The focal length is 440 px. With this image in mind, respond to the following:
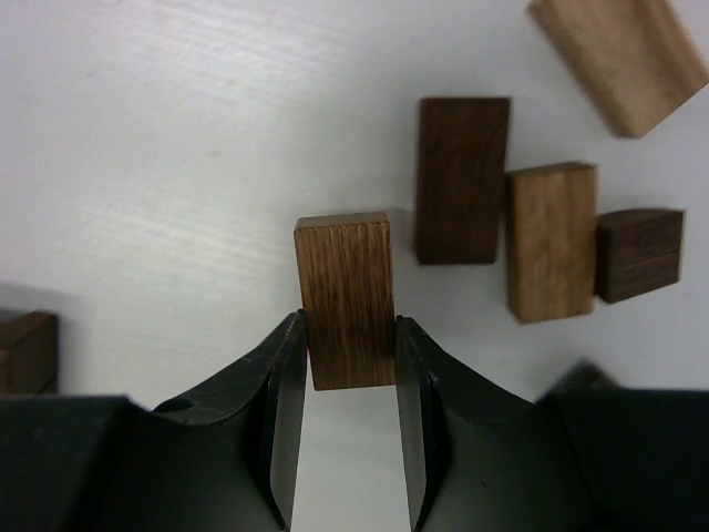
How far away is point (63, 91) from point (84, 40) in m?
0.019

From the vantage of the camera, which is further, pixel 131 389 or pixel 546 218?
pixel 131 389

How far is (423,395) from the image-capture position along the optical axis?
3.32 inches

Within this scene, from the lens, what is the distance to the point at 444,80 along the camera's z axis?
0.505 ft

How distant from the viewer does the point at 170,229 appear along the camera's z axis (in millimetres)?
169

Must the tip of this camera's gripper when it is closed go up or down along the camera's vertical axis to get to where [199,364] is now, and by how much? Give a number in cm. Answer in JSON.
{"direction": "down", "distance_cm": 2.3}

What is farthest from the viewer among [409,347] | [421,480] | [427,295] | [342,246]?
[427,295]

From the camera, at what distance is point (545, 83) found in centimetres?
15.5

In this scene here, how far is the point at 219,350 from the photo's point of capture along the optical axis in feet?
0.614

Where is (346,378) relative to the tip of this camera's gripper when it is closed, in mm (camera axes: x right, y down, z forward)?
(-2, 18, 0)

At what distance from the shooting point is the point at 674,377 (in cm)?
19.8

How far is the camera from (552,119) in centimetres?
15.9

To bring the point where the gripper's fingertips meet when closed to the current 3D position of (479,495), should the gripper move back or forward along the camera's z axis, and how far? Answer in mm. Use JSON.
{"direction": "back", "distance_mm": 93}

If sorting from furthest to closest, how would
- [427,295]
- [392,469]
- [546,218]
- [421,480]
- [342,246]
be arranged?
1. [392,469]
2. [427,295]
3. [546,218]
4. [342,246]
5. [421,480]

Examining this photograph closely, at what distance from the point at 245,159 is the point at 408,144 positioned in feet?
0.198

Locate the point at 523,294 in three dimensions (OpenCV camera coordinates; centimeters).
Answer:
(6.6, 1.2, 16.7)

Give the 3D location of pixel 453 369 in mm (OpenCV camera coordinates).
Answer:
(22, 23, 94)

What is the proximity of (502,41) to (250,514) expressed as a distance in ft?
0.520

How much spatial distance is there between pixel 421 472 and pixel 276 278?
10.6 centimetres

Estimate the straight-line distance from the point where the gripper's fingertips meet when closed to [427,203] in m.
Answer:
0.051

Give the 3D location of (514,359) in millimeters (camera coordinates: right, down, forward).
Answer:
(73, 42, 193)

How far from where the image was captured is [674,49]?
0.140m

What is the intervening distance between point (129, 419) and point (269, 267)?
0.137 m

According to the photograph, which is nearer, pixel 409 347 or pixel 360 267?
pixel 409 347

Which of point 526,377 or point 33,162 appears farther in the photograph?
point 526,377

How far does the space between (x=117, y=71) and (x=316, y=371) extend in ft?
0.409

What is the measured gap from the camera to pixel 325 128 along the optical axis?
158 millimetres
